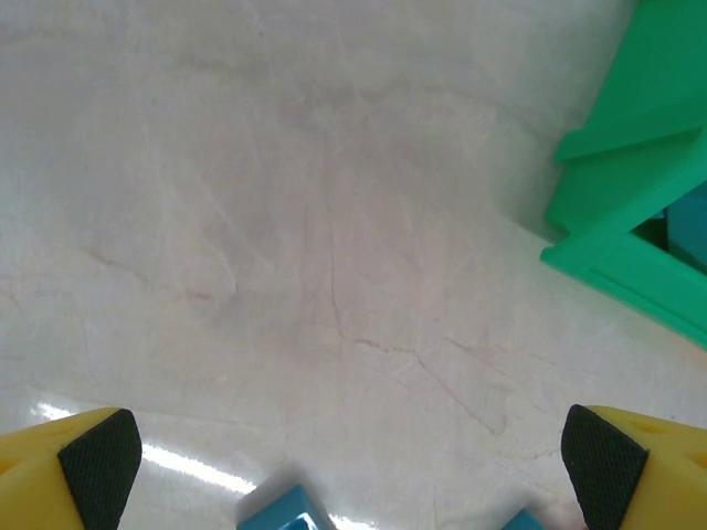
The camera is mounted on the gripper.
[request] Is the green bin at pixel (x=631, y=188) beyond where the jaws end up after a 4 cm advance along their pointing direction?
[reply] yep
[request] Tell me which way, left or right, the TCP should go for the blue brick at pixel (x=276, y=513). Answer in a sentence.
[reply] To bring the tool in line with the blue brick at pixel (x=276, y=513), nudge it left.
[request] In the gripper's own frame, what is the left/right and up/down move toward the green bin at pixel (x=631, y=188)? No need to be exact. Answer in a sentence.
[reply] Aligning the claw with the green bin at pixel (x=631, y=188) in the tool frame takes 10 cm right and 3 cm up.
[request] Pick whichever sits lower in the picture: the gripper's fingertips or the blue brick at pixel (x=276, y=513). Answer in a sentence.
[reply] In the picture, the blue brick at pixel (x=276, y=513) appears lower than the gripper's fingertips.
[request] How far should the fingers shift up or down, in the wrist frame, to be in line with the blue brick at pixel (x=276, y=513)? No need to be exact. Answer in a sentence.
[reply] In the end effector frame, the vertical misalignment between the approach axis and the blue brick at pixel (x=276, y=513) is 9 cm down.
